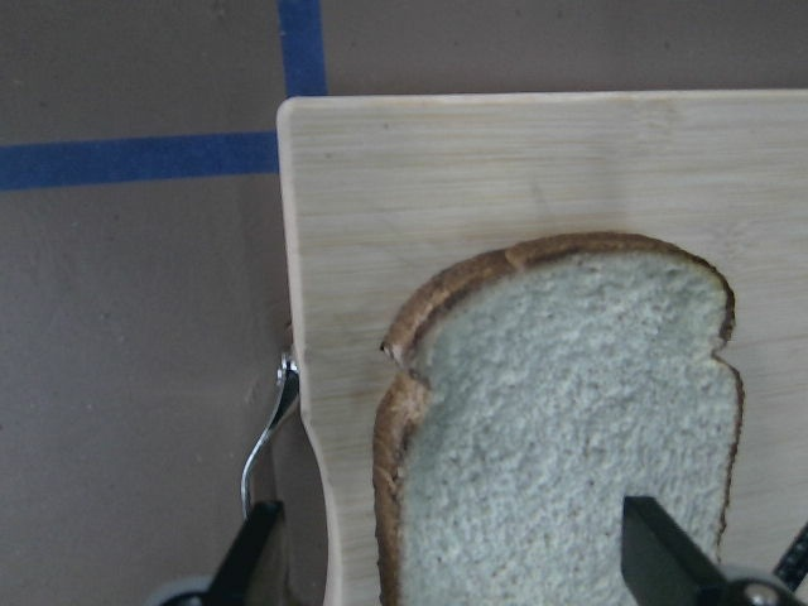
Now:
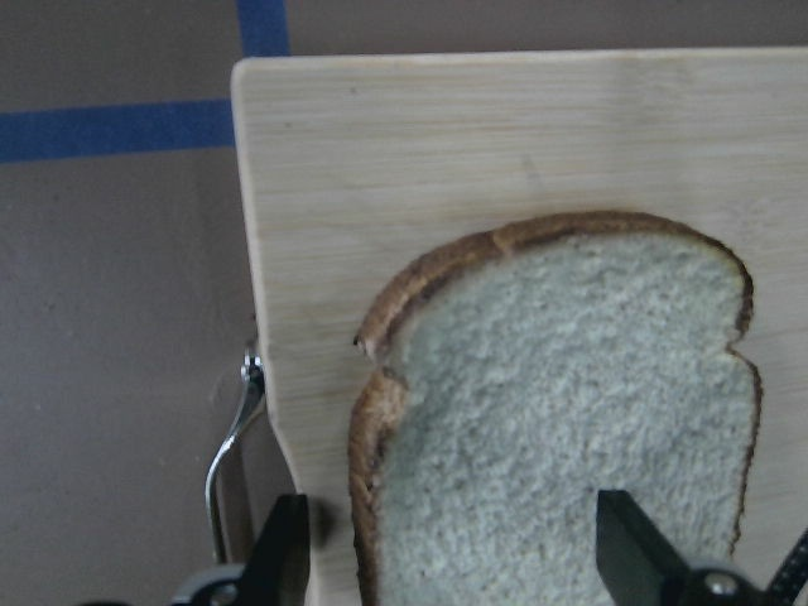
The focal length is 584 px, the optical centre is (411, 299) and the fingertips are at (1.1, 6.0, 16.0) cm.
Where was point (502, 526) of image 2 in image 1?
[512, 516]
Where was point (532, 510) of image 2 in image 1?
[538, 502]
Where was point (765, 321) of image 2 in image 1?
[746, 331]
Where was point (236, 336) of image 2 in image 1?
[272, 341]
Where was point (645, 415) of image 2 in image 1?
[640, 415]
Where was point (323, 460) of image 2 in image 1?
[350, 454]
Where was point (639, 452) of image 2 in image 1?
[634, 449]
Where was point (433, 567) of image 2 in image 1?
[449, 554]
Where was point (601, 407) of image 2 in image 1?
[601, 407]
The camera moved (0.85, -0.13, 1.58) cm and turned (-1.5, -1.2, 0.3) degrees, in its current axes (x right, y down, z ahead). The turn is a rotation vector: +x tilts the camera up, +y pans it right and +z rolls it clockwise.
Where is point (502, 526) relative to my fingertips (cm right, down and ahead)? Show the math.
Same point in image 1: (512, 516)
Lens distortion: small
Corrected for the turn = (512, 516) rotated by (1.5, 1.2, -0.3) degrees = (525, 499)
Parallax in y = 499 - 526 = -27 px
Pixels from centre = 499 - 299 = 200 px
Depth = (focal length * move down - pixels from centre * move ahead) / parallax = (584 * (-0.13) - 200 * 1.58) / (-27) = (-75.92 - 316) / (-27) = -391.92 / (-27) = 14.5 cm
Right of the camera = (x - centre x) * depth / focal length = (502 - 411) * 14.5 / 584 = 2.3 cm
Down from the camera = (y - centre y) * depth / focal length = (526 - 299) * 14.5 / 584 = 5.6 cm
Offset = (right, down, depth) - fingertips = (2.3, 5.6, 14.5) - (1.1, 6.0, 16.0) = (1.2, -0.4, -1.5) cm
Would closing now pinch that exact spot? yes
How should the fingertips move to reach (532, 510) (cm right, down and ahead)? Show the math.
Same point in image 1: (538, 502)
Lens distortion: small
Corrected for the turn = (538, 502) rotated by (1.5, 1.2, -0.3) degrees = (551, 485)
Parallax in y = 485 - 510 = -25 px
Pixels from centre = 485 - 299 = 186 px
Depth = (focal length * move down - pixels from centre * move ahead) / parallax = (584 * (-0.13) - 186 * 1.58) / (-25) = (-75.92 - 293.88) / (-25) = -369.8 / (-25) = 14.8 cm
Right of the camera = (x - centre x) * depth / focal length = (532 - 411) * 14.8 / 584 = 3.1 cm
Down from the camera = (y - centre y) * depth / focal length = (510 - 299) * 14.8 / 584 = 5.3 cm
Offset = (right, down, depth) - fingertips = (3.1, 5.3, 14.8) - (1.1, 6.0, 16.0) = (2.0, -0.7, -1.2) cm
Would closing now pinch that exact spot? yes
